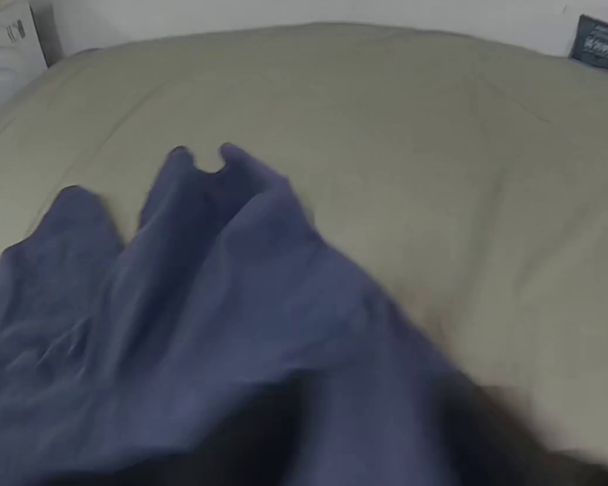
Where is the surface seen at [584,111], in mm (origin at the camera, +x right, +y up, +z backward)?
(339, 166, -287)

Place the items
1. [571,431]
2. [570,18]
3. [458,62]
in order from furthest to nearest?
[570,18] → [458,62] → [571,431]

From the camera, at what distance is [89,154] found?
31.4cm

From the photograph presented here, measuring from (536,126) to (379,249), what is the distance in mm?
236

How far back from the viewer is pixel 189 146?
29.4 centimetres

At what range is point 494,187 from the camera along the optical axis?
22.3 cm

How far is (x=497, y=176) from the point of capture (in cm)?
22.9

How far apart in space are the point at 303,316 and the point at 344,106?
23.5 cm

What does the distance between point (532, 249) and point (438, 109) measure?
0.591ft

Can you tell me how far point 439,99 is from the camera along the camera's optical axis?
311 millimetres

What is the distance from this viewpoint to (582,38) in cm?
53.0

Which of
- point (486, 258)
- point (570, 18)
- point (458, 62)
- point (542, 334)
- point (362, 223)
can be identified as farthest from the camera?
point (570, 18)

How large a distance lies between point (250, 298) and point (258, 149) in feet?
0.510

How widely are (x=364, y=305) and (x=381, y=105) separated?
233mm

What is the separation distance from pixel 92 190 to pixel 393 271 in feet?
0.900

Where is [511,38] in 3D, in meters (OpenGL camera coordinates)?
(0.503, 0.528, -0.622)

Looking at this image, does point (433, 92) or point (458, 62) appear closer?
point (433, 92)

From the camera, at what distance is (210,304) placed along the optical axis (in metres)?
0.167

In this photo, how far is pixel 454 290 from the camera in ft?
0.584

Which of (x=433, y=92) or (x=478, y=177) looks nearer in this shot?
(x=478, y=177)

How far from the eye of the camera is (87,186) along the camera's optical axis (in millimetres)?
281

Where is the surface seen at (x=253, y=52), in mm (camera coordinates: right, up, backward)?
(-85, 275, -438)

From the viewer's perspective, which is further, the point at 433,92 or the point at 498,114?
the point at 433,92
